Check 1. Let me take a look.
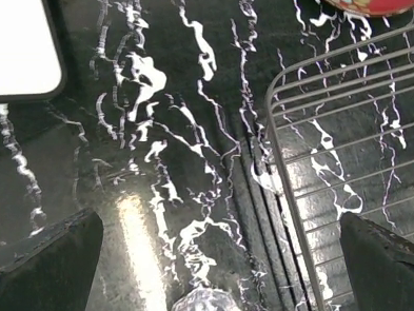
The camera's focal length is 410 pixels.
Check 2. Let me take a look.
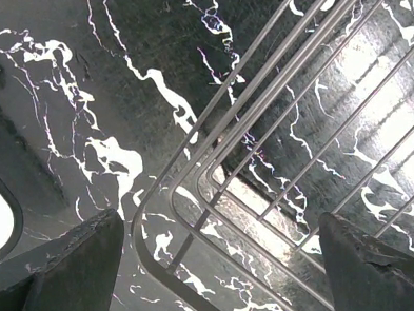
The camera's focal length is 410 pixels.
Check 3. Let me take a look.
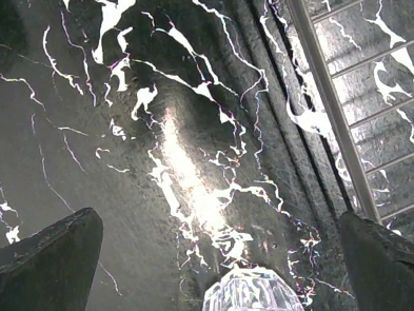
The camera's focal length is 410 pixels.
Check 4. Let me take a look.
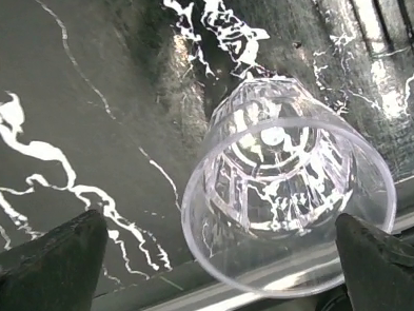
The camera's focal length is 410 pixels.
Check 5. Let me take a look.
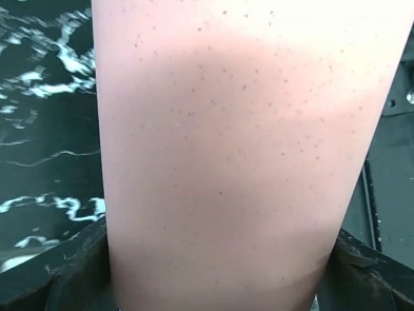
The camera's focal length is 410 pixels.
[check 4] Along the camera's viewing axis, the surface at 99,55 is 22.4 cm out.
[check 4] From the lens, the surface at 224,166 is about 24.5 cm away.
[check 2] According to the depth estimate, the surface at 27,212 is 28.9 cm from the camera.
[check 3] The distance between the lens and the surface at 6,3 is 22.9 cm.
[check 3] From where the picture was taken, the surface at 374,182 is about 25.6 cm away.
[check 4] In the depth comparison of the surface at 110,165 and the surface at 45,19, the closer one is the surface at 45,19.
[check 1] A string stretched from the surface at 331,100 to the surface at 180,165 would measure 14.6 cm.
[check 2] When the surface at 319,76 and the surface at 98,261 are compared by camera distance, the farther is the surface at 319,76.
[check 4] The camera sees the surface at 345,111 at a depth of 23.1 cm.
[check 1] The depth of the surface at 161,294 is 35.5 cm.
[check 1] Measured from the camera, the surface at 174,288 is 35.5 cm away.
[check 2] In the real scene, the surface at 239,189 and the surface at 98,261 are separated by 15.5 cm, point to point.
